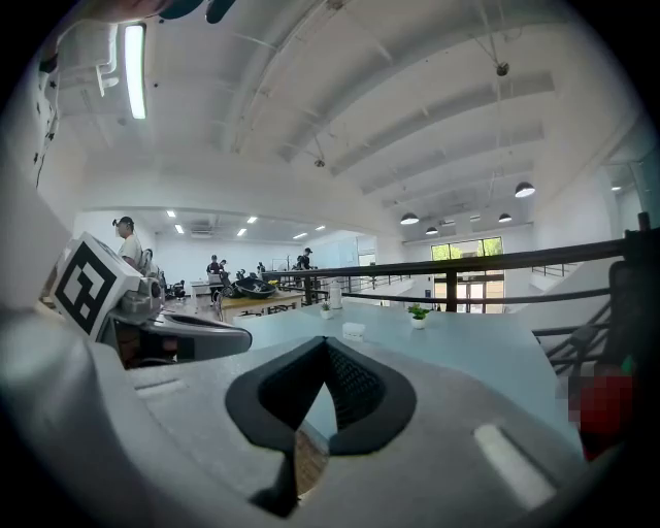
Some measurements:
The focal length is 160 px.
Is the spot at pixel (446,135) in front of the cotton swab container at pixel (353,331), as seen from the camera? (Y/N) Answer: N.
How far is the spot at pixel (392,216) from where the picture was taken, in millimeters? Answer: Approx. 6068mm.
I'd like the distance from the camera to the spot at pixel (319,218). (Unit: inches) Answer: Approx. 150.2in.
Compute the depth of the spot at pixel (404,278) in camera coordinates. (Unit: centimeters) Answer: Approx. 653.2cm.
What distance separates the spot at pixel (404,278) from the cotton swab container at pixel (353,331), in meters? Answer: Approx. 6.953m.
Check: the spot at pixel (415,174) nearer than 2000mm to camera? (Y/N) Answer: N.
